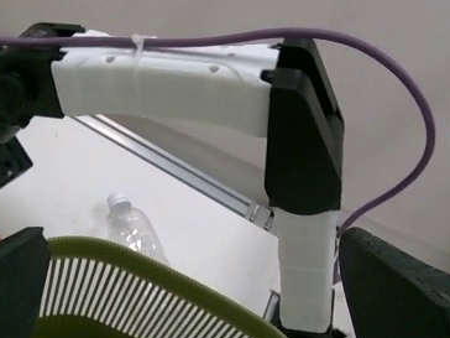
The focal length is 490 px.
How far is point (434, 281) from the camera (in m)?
0.097
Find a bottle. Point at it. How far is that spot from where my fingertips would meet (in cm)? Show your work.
Where the fingertips would meet: at (192, 236), depth ≈ 14.9 cm
Bottle: at (129, 229), depth ≈ 67.9 cm
Ahead = object depth - fingertip depth = 67.9 - 14.9 = 53.0 cm
Right of the fingertips ≈ -10.9 cm
Down from the fingertips ≈ 4.8 cm
Distance = √(ahead² + right² + down²) = √(53.0² + (-10.9)² + 4.8²) = 54.3 cm
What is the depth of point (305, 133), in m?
0.359
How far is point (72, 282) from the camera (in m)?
0.373
